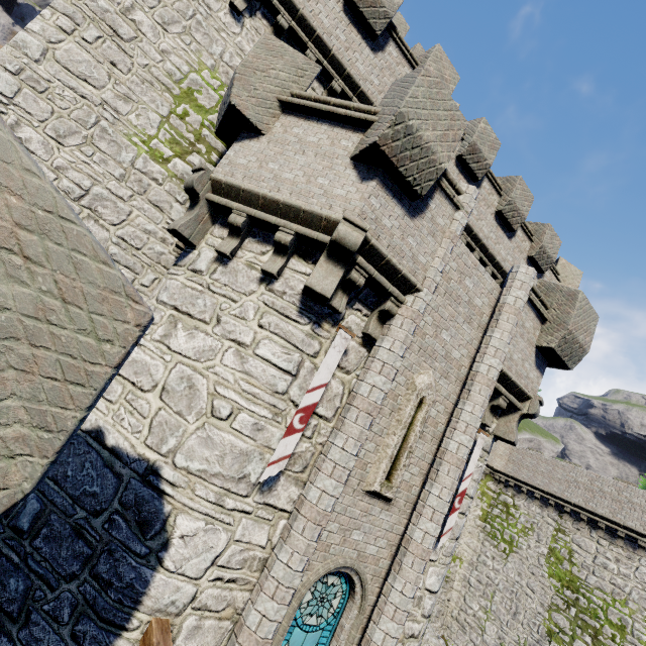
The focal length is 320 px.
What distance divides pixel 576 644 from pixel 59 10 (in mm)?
36073

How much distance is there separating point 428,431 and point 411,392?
1.18 metres

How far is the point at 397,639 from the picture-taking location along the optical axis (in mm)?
6285

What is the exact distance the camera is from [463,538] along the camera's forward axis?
26969 millimetres

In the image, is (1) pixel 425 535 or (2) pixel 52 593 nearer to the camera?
(2) pixel 52 593

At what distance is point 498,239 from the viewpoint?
13.6 meters

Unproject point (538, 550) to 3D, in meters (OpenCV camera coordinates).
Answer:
(15.71, 16.59, 23.55)

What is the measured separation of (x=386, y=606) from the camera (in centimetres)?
640

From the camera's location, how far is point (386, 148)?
546 cm

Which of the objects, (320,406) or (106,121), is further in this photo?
(106,121)

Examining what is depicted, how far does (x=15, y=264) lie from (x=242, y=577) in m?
5.72

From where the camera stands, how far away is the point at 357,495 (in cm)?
636

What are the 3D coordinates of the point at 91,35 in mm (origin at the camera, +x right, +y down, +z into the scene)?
(-4821, -5977, 6723)

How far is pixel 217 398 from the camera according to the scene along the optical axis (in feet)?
17.4

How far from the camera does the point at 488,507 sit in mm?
27406

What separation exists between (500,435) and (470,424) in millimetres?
2001

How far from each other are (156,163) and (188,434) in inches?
241

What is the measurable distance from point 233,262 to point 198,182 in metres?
1.73

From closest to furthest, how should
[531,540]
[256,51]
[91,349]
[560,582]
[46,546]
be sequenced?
[91,349], [46,546], [256,51], [560,582], [531,540]

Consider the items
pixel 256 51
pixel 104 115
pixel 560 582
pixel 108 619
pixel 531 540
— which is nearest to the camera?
pixel 108 619

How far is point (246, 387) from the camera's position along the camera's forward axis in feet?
17.5

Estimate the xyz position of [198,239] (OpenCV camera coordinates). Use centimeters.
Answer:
(-250, -167, 647)

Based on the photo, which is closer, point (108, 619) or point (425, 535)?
point (108, 619)
